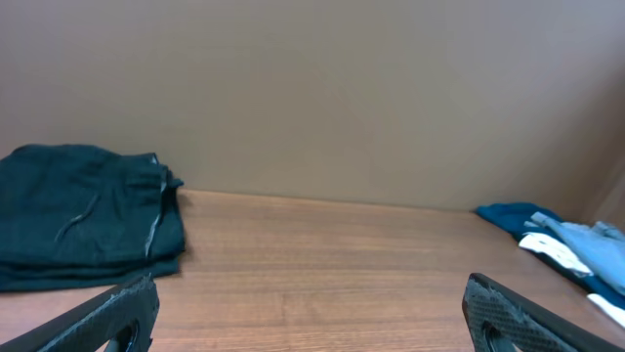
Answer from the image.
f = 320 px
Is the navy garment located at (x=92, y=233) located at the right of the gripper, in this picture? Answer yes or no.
no
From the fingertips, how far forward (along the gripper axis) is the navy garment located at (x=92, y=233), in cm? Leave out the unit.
25.0
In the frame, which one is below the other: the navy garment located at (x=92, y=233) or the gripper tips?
the gripper tips
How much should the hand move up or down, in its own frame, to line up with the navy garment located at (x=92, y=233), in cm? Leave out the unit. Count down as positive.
16.4
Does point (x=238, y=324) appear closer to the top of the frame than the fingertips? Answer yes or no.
no
